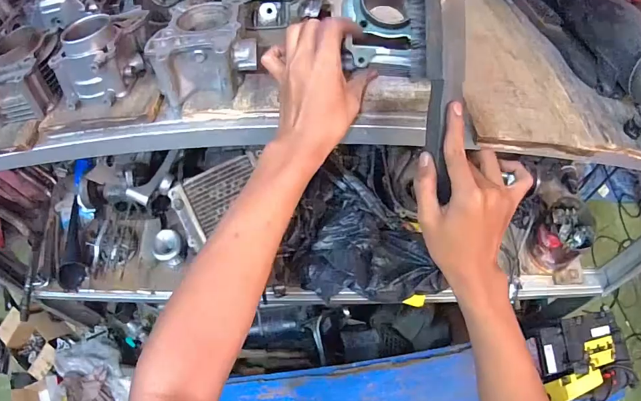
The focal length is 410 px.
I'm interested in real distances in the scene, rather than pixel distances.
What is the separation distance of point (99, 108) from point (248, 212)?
0.247 meters

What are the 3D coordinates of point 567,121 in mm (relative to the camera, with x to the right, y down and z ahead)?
(316, -115, 462)

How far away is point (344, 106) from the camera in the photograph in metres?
0.391

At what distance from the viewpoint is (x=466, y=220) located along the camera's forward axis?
33.5 centimetres

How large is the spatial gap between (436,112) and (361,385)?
694 mm

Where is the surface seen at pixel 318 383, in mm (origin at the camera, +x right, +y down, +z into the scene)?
(-3, 405, 857)

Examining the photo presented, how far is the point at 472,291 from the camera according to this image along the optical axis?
1.152 feet

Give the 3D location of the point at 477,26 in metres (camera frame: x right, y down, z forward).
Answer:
(0.237, -0.275, 0.564)

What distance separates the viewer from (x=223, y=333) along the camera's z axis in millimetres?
318

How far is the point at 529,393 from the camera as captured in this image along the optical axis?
31.8 centimetres

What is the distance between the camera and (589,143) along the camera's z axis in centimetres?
44.6

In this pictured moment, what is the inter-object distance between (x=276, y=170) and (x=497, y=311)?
0.239 m

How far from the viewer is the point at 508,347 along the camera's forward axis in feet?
1.094

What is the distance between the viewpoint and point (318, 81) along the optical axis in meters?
0.363

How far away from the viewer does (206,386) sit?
301 millimetres
